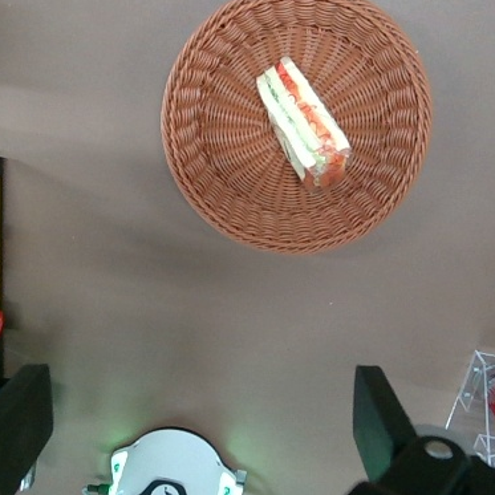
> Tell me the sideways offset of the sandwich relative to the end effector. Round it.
right 3 inches
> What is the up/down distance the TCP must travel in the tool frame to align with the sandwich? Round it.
up 3 inches
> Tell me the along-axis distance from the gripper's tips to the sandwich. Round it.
approximately 14 inches
